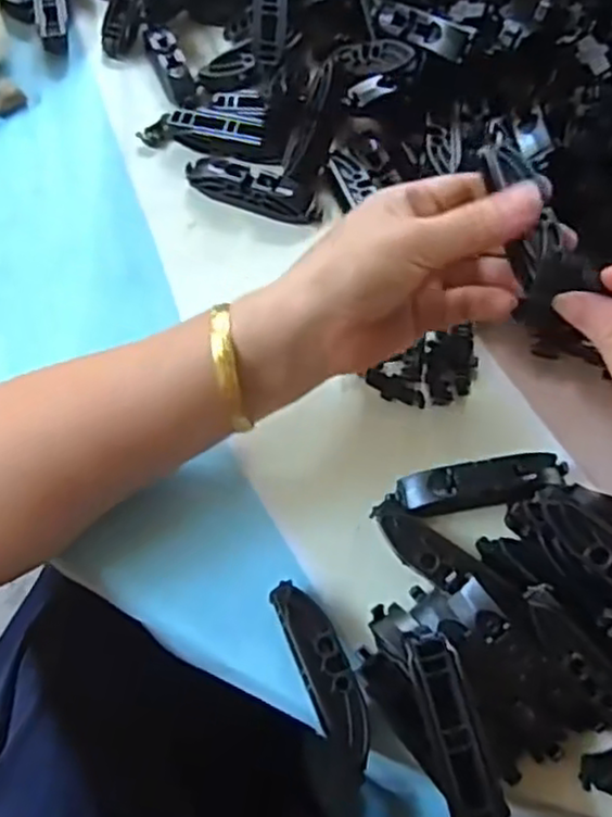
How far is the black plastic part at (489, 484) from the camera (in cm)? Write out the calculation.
Edge pixels: (389, 496), (568, 466)
True size ≈ 8.2 cm
Size in pixels = √((568 − 389)² + (496 − 466)²) = 181 px
Focal length ≈ 750 px
Depth = focal length × true size / size in pixels = 750 × 8.2 / 181 = 34.0 cm
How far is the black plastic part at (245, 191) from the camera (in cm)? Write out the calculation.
Edge pixels: (185, 169), (321, 215)
True size ≈ 8.1 cm
Size in pixels = √((321 − 185)² + (215 − 169)²) = 144 px
Depth = focal length × true size / size in pixels = 750 × 8.1 / 144 = 42.2 cm
